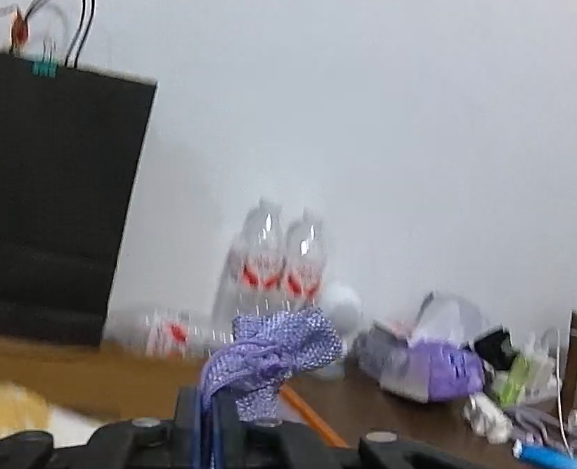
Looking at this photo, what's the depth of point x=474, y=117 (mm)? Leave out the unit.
890

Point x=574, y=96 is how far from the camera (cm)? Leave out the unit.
101.5

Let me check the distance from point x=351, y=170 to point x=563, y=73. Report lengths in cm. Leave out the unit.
59.9

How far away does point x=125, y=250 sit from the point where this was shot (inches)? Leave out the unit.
26.3

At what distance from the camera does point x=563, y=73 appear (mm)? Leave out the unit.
987

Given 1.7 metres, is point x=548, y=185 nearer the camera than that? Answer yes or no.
Yes.

